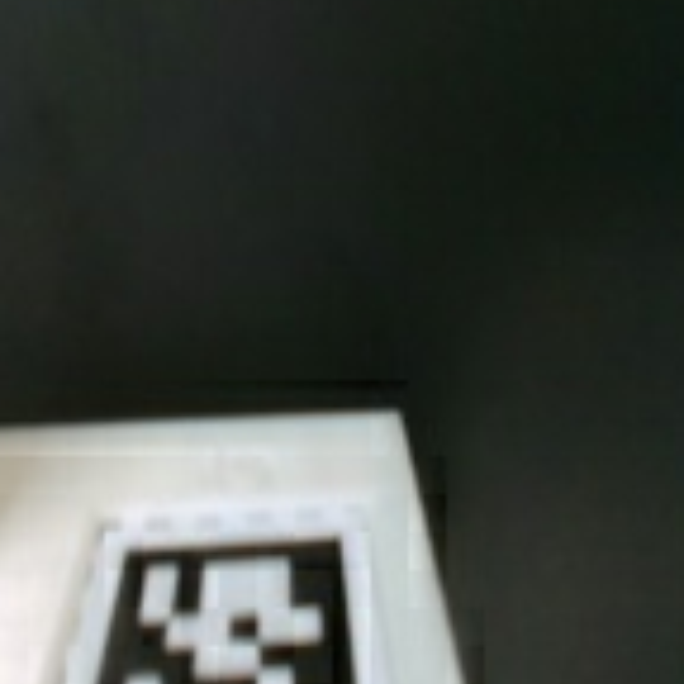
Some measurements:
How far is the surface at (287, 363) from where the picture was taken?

about 0.096 metres

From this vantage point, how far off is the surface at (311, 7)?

about 0.089 metres

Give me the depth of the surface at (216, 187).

about 0.091 metres

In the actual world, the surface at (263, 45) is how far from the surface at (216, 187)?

about 0.011 metres

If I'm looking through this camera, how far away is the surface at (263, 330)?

about 0.095 metres

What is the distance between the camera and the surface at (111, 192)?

about 0.090 metres

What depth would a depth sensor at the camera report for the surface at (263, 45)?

about 0.089 metres

